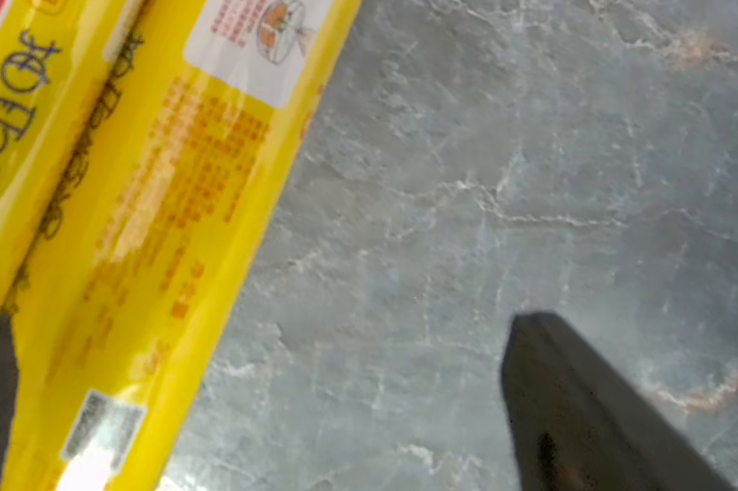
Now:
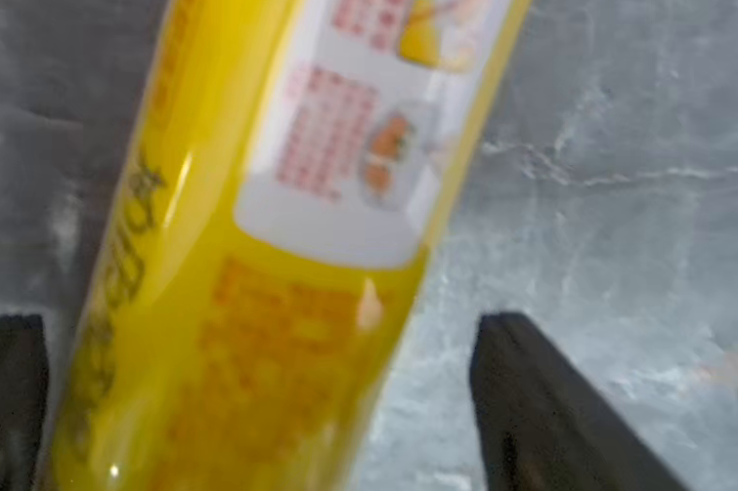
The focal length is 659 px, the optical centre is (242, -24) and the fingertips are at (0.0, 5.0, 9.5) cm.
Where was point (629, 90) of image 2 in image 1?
[537, 158]
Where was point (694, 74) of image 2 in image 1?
[571, 153]
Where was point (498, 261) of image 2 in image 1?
[460, 269]
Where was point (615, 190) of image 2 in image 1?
[529, 227]
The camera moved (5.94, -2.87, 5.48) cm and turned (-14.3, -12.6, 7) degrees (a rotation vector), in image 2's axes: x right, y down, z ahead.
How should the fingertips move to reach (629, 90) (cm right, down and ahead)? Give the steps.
In image 1: (537, 158)
Lens distortion: small, but non-square pixels can throw off triangulation
Estimated depth ≈ 11.7 cm
Right of the camera = (x - centre x) * depth / focal length = (629 - 242) * 11.7 / 659 = 6.9 cm
Down from the camera = (y - centre y) * depth / focal length = (90 - (-24)) * 11.7 / 659 = 2.0 cm
Offset = (right, down, depth) - fingertips = (6.9, 2.0, 11.7) - (0.0, 5.0, 9.5) = (6.9, -3.0, 2.2) cm
Between the fingers? no
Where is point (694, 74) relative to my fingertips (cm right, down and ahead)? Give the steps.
In image 1: (571, 153)
Lens distortion: small, but non-square pixels can throw off triangulation
Estimated depth ≈ 11.9 cm
Right of the camera = (x - centre x) * depth / focal length = (694 - 242) * 11.9 / 659 = 8.2 cm
Down from the camera = (y - centre y) * depth / focal length = (74 - (-24)) * 11.9 / 659 = 1.8 cm
Offset = (right, down, depth) - fingertips = (8.2, 1.8, 11.9) - (0.0, 5.0, 9.5) = (8.2, -3.2, 2.4) cm
Between the fingers? no
